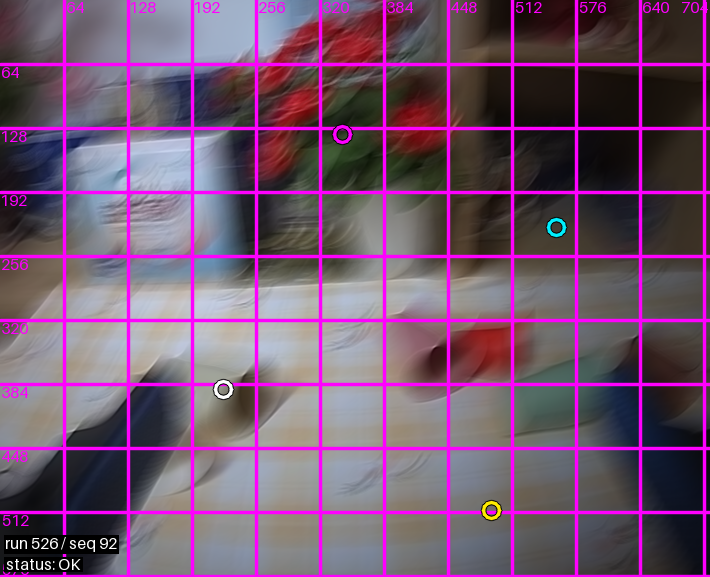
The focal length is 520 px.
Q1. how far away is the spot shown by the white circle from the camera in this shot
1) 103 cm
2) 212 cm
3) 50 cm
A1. 3) 50 cm

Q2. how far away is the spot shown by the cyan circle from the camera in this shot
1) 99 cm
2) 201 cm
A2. 1) 99 cm

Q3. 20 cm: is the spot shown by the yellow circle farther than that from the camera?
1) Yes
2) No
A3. 1) Yes

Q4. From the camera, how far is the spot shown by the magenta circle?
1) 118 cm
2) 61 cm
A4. 2) 61 cm

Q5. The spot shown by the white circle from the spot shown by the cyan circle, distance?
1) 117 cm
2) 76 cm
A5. 2) 76 cm

